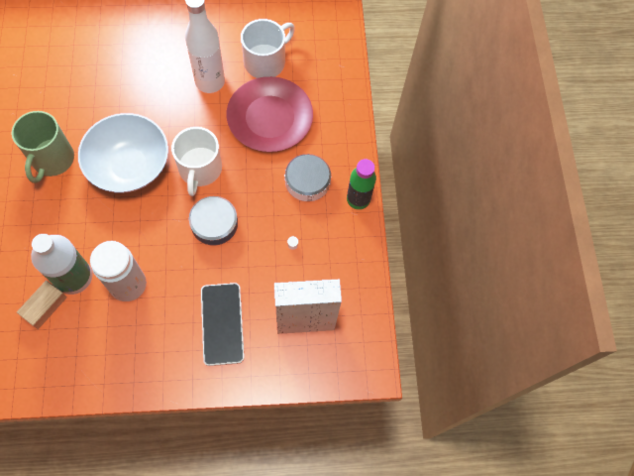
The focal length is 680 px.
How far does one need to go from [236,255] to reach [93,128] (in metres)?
0.353

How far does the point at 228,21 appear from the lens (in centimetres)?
140.5

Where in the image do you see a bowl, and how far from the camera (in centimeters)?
(123,153), 128.0 centimeters

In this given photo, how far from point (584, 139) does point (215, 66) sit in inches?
55.16

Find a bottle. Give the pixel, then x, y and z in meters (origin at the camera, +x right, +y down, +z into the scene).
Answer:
(203, 49), at (-0.202, -0.336, 1.212)

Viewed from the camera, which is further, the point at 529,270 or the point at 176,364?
the point at 176,364

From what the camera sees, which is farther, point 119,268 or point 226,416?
point 226,416

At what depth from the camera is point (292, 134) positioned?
1.302 m

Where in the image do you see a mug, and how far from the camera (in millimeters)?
[264,42], 1375 millimeters

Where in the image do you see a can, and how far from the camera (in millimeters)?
(307,178), 1242 millimeters

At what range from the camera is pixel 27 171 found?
1.179 meters

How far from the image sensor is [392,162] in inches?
84.11

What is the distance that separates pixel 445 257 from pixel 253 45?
61.4 cm

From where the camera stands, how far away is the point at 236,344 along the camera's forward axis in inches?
45.36

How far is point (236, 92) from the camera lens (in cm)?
132.4

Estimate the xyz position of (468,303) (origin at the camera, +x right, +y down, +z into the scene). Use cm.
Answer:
(29.8, 13.0, 134.4)

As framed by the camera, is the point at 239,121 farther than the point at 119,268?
Yes

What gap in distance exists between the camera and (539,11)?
0.971m

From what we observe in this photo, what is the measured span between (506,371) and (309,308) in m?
0.357

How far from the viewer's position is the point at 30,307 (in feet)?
3.743

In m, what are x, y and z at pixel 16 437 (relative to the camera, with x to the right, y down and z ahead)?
(-0.793, 0.526, 1.795)
